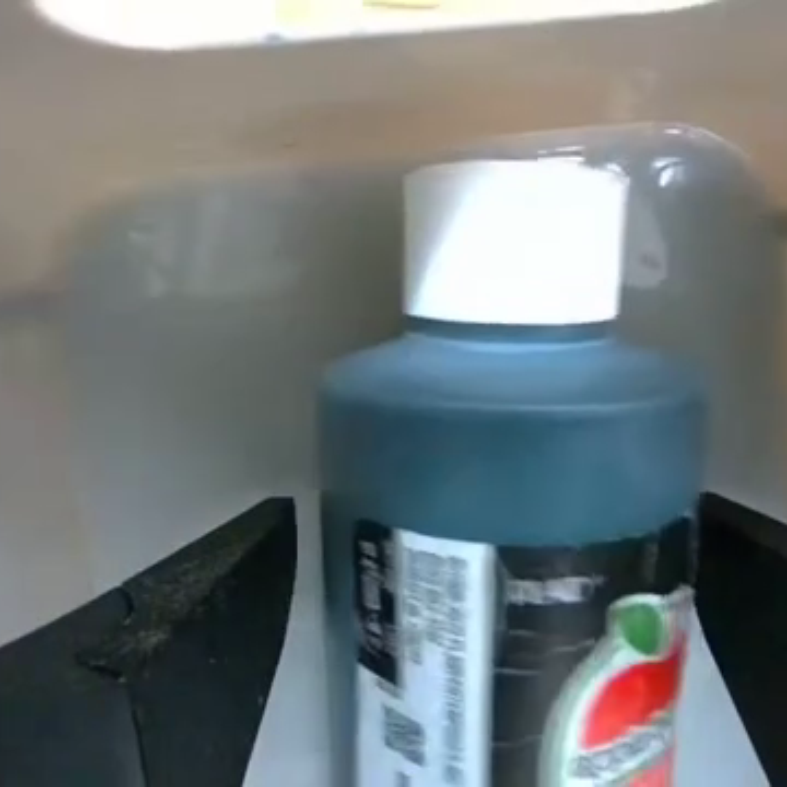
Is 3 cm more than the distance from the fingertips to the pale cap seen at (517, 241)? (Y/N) N
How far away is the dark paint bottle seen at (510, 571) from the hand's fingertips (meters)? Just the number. 0.033
